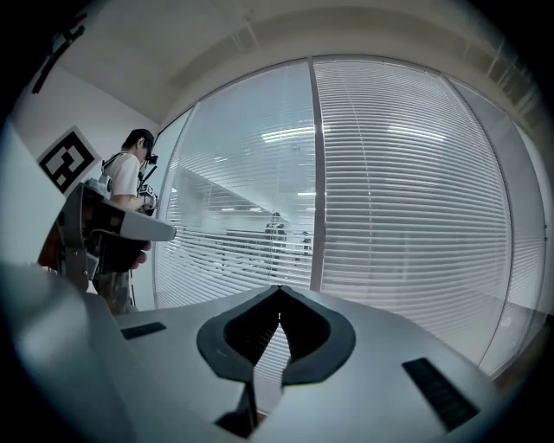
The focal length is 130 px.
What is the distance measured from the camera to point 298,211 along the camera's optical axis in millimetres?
392

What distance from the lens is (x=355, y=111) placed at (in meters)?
0.372

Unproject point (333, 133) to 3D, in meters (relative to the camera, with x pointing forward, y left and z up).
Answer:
(0.386, -0.192, 0.299)

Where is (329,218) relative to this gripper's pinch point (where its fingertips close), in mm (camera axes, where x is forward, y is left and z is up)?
(252, -153, 57)

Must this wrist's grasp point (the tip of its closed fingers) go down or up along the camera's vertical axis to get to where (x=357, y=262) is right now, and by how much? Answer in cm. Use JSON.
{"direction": "down", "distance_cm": 6.5}

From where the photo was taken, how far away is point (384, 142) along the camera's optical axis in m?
0.327

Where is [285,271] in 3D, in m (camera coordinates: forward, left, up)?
(0.379, -0.021, -0.155)

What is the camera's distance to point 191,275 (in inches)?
19.59

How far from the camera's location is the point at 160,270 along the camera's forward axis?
58.7 centimetres

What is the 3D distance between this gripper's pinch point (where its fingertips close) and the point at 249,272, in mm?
344

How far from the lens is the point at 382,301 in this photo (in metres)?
0.275

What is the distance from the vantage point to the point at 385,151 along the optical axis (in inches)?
12.76

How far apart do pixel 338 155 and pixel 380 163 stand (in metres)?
0.135

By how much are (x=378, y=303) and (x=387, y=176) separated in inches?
14.59

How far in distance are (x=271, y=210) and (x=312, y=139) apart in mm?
289

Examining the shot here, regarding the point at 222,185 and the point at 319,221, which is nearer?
the point at 319,221

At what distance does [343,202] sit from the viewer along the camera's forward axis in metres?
0.352

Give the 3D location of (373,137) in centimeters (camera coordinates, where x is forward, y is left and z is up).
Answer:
(34.1, -32.2, 28.0)

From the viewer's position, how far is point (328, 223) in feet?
1.172

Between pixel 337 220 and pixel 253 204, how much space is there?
0.901ft

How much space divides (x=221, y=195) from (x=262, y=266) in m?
0.321

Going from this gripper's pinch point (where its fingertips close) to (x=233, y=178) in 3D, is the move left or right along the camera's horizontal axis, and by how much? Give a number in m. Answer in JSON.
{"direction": "left", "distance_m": 0.171}

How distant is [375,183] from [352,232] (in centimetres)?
16.2

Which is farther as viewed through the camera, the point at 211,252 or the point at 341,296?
the point at 211,252
